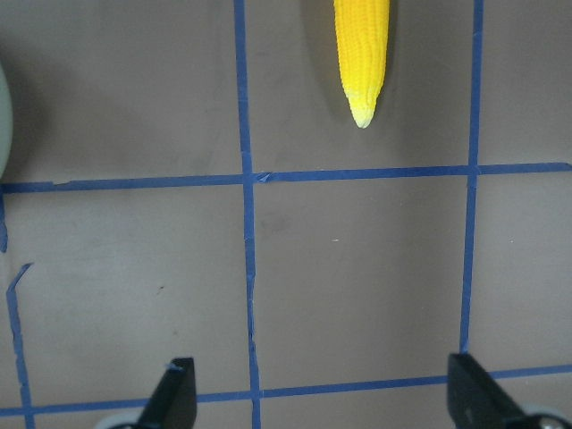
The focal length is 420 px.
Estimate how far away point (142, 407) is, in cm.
45.5
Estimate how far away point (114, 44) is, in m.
0.388
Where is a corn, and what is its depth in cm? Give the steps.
Position in the image: (362, 20)
Endpoints: (339, 63), (385, 63)
Size in pixels = 385 - 339 = 46 px
Real size ≈ 4.2 cm
Distance = focal length × real size / size in pixels = 420 × 4.2 / 46 = 38.3 cm
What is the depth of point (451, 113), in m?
0.426
